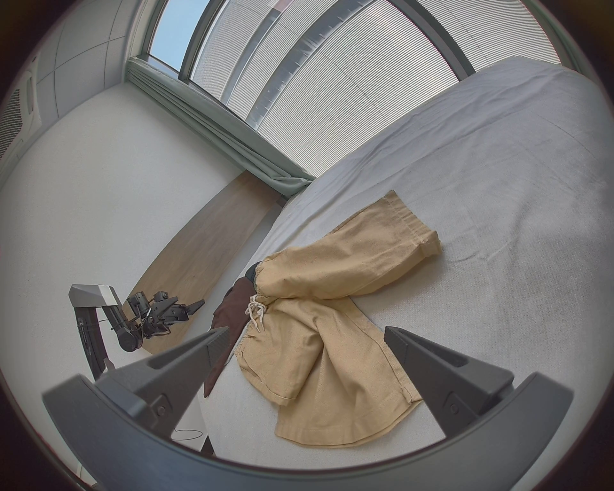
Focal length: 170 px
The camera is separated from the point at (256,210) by 1271 millimetres.
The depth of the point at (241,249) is 1115 millimetres.
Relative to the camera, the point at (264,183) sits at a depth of 1385 millimetres.
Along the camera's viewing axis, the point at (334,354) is 165 millimetres out.
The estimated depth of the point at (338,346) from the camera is 173 millimetres.
